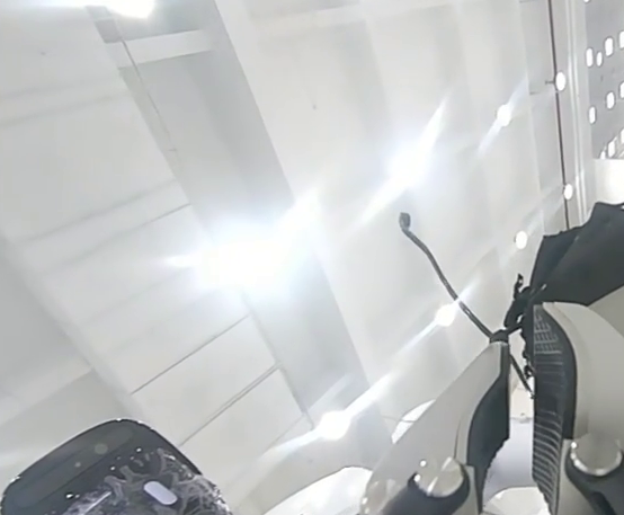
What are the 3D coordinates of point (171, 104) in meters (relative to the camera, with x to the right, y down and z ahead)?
(-0.721, -0.886, 3.792)

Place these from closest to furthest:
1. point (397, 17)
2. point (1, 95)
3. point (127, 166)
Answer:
1. point (1, 95)
2. point (127, 166)
3. point (397, 17)

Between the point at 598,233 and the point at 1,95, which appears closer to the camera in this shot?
the point at 598,233

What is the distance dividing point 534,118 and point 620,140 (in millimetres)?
1422

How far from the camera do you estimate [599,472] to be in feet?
0.24

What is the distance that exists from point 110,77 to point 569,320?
10.851 ft

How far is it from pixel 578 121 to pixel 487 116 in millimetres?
1712

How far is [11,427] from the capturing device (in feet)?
11.08

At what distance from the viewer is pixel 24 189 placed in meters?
2.93

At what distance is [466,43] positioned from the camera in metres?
5.22

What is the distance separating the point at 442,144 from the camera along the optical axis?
516.6 cm

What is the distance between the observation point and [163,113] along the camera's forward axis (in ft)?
12.34

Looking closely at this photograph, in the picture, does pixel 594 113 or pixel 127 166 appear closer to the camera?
pixel 127 166

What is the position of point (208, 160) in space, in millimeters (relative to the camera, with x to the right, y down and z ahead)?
(-560, -591, 3895)

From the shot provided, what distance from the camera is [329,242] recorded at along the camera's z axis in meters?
4.25

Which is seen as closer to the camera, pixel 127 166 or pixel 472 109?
pixel 127 166

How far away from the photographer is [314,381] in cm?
457.4

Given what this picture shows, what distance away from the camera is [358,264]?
460.3 cm

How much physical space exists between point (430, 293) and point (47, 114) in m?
3.47

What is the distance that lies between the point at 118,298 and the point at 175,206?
0.59 metres

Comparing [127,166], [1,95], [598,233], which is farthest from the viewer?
[127,166]

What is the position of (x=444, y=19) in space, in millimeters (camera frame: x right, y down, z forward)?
(1283, -2250, 5021)

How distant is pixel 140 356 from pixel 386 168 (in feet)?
8.07
